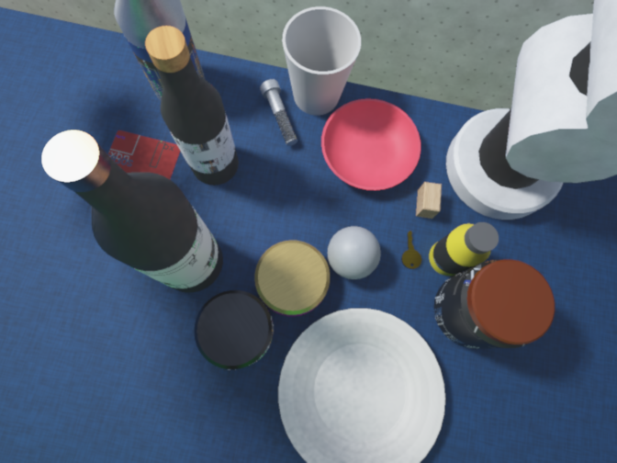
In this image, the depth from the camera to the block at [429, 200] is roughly 52.8 cm.
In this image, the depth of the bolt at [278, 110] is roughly 56.6 cm.
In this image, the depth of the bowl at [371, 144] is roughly 57.6 cm.
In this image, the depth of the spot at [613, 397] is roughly 51.0 cm.
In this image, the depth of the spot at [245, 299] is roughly 48.8 cm.
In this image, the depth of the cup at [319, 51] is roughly 55.9 cm.
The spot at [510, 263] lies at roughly 43.0 cm from the camera.
